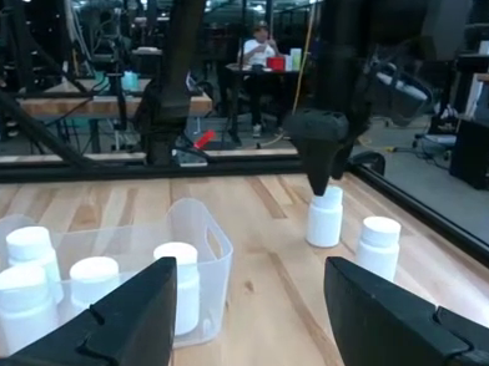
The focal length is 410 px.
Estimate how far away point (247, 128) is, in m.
4.841
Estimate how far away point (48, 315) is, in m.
0.291
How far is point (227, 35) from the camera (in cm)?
410.4
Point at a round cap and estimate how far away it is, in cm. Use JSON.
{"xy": [379, 228], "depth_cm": 39.5}
